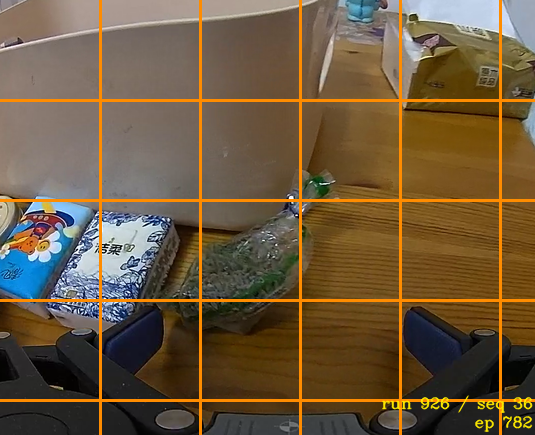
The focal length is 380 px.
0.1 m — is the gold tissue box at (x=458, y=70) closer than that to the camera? no
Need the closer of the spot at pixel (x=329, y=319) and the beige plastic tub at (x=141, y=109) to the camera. beige plastic tub at (x=141, y=109)
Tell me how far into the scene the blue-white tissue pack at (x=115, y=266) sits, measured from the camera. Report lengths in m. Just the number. 0.164
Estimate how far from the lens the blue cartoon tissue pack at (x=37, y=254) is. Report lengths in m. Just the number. 0.171
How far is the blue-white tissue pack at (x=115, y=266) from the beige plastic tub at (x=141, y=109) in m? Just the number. 0.072
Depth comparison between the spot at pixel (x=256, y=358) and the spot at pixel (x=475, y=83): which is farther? spot at pixel (x=475, y=83)
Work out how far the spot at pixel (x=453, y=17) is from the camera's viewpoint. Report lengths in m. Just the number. 0.289
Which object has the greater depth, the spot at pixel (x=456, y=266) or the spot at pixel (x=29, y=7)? spot at pixel (x=29, y=7)
